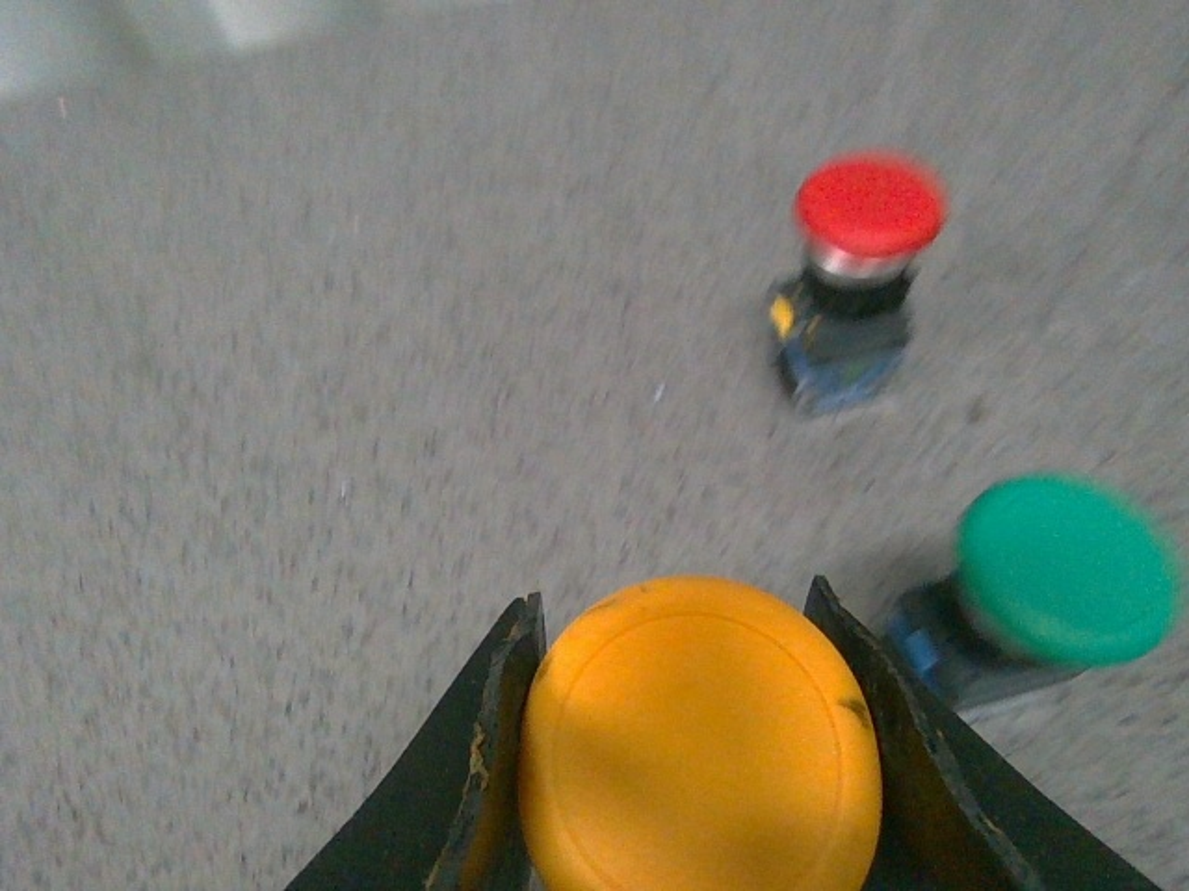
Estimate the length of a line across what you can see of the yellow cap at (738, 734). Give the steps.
Physical size ~ 3.6 cm
Opposite edges: (522, 734), (874, 734)
Size in the image = 874 - 522 = 352 px
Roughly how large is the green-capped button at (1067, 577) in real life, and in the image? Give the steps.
Physical size ~ 3.6 cm
Opposite edges: (1067, 477), (1067, 663)
Size in the image = 663 - 477 = 186 px
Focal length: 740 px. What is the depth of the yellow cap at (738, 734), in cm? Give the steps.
Depth = focal length * physical size / size in the image = 740 * 3.6 / 352 = 7.6 cm
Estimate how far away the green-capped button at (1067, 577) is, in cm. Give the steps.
Depth = focal length * physical size / size in the image = 740 * 3.6 / 186 = 14.3 cm
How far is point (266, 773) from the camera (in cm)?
20.3
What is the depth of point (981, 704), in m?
0.172
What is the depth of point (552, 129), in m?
0.353
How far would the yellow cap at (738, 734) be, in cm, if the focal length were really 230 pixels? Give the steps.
Depth = focal length * physical size / size in the image = 230 * 3.6 / 352 = 2.4 cm
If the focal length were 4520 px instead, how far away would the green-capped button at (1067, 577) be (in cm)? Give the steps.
Depth = focal length * physical size / size in the image = 4520 * 3.6 / 186 = 87.5 cm
